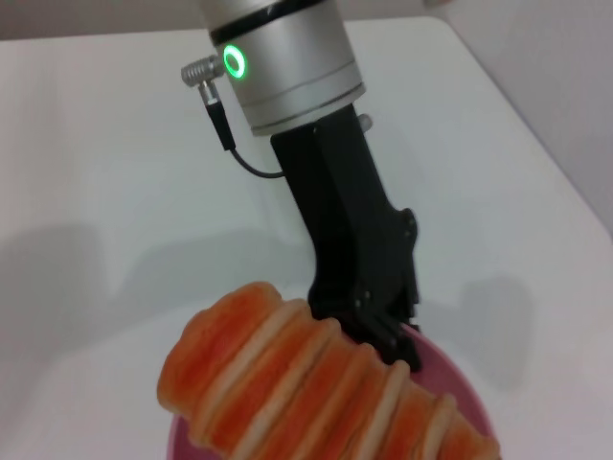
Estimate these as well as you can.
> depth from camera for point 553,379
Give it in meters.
0.440 m
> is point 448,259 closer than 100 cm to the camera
Yep
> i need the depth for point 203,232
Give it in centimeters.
48.8 cm
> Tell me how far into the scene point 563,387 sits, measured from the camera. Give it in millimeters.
436 mm
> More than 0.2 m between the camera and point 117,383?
Yep
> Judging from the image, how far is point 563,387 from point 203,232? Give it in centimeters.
30.6 cm
